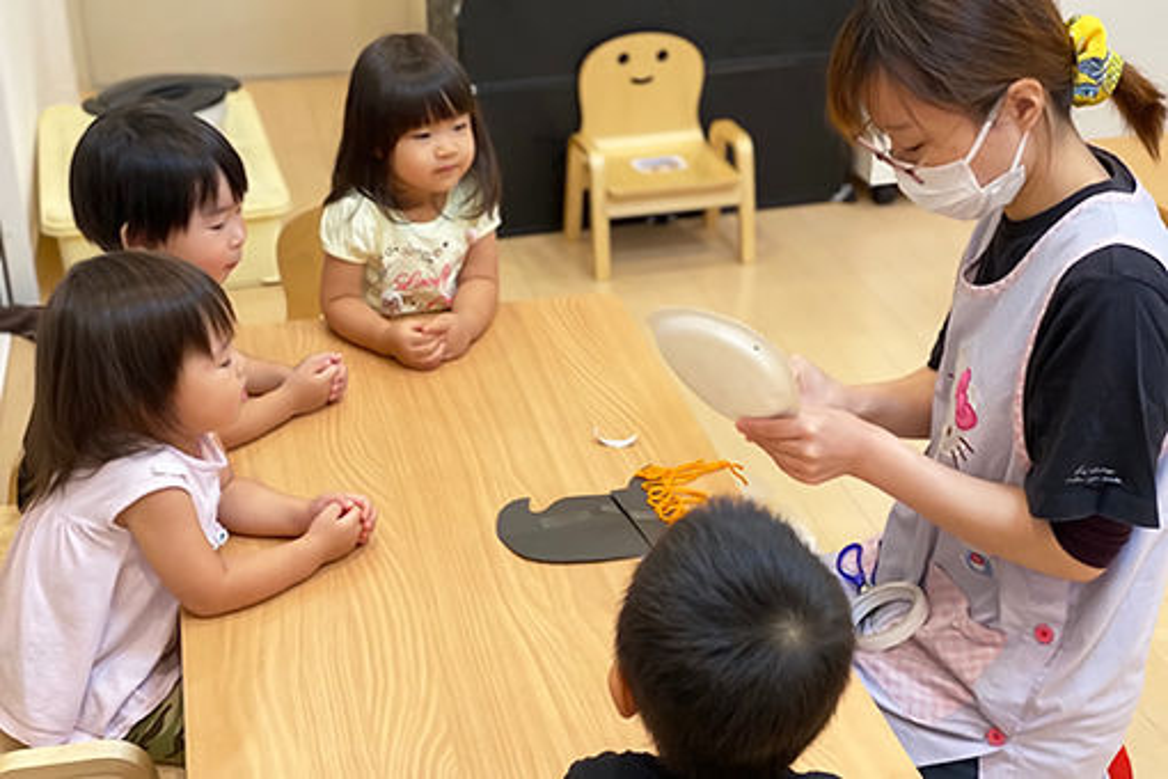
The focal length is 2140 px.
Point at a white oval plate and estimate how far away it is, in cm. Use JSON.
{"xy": [724, 363], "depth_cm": 224.8}
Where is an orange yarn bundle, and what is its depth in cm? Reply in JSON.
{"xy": [676, 486], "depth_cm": 244.3}
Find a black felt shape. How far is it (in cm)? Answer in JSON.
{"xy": [582, 528], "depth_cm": 238.9}
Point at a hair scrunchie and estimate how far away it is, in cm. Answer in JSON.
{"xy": [1093, 60], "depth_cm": 221.9}
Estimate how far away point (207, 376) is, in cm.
231.1
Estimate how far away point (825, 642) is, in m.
1.807
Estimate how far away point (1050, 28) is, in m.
2.177
